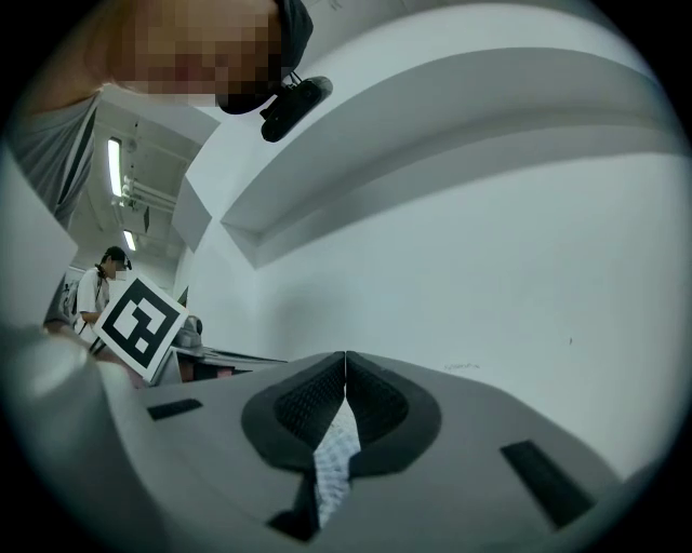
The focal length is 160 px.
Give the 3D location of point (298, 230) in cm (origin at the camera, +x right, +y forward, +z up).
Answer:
(-12.9, 44.1, 12.8)

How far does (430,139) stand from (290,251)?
0.44m

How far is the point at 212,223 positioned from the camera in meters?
0.43

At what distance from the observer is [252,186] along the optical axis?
354 mm

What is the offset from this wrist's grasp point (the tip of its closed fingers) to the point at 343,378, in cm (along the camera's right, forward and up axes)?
(0.6, -0.7, -1.6)

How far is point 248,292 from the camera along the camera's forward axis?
0.50 m

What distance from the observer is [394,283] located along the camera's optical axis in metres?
0.27

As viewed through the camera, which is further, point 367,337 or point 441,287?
point 367,337

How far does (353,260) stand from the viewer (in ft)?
1.06

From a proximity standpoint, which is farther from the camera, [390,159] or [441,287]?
[390,159]

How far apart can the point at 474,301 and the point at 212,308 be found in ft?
1.96

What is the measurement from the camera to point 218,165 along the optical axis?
46.0 centimetres

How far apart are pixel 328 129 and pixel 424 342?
40.6cm

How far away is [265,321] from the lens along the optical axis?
18.07 inches

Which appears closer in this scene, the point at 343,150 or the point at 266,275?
the point at 343,150

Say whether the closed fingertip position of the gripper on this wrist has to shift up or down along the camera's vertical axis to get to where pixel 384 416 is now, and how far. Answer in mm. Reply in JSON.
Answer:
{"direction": "down", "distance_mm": 18}

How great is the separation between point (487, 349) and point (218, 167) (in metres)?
0.89

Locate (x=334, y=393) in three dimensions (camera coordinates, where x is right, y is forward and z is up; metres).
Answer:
(-0.007, 0.091, -0.075)

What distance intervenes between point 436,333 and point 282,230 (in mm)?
486

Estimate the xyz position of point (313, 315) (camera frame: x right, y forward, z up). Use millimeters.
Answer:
(-72, 356, -89)

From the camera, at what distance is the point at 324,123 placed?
23.4 cm

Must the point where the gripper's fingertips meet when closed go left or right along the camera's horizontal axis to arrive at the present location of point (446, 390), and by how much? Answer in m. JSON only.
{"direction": "right", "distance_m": 0.051}

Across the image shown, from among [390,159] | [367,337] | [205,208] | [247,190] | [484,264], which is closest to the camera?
[484,264]

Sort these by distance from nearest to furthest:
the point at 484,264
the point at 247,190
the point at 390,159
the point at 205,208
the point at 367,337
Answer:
the point at 484,264 < the point at 367,337 < the point at 390,159 < the point at 247,190 < the point at 205,208

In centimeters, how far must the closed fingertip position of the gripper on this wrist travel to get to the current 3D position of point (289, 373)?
3.8

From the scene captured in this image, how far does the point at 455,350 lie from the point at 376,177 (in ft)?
1.17

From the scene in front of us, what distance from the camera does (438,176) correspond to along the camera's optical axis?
25.0 centimetres
